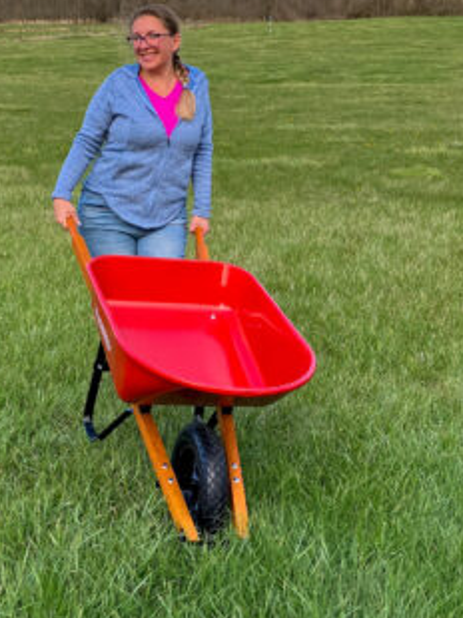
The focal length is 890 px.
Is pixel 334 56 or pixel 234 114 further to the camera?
pixel 334 56

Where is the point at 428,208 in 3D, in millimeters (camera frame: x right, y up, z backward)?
(2541, 1318, -11711)

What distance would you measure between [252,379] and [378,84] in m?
33.2

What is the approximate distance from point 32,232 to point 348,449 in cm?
613

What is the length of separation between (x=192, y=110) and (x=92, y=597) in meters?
2.72

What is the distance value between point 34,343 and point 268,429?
5.93 ft

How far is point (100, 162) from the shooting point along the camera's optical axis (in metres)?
4.85

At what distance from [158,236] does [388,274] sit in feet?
11.7

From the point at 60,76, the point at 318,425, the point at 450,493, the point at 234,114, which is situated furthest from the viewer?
the point at 60,76

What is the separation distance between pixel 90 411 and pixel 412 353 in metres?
2.40

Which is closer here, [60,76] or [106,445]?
[106,445]

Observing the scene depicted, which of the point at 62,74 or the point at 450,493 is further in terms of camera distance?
the point at 62,74

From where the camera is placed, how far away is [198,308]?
14.2 ft

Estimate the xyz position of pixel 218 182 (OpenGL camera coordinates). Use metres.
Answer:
(-0.21, 2.03, -14.19)

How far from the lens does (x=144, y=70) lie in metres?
4.73

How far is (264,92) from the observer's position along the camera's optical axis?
32.2 meters

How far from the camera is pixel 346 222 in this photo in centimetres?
1058

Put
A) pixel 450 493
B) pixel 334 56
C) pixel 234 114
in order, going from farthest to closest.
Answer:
pixel 334 56 → pixel 234 114 → pixel 450 493

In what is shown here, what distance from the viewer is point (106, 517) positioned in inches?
141

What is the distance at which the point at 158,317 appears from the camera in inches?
170

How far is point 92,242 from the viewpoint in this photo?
16.1 ft

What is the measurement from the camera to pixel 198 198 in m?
4.89

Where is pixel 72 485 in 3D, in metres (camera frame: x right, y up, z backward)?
(-0.68, -0.75, -3.82)
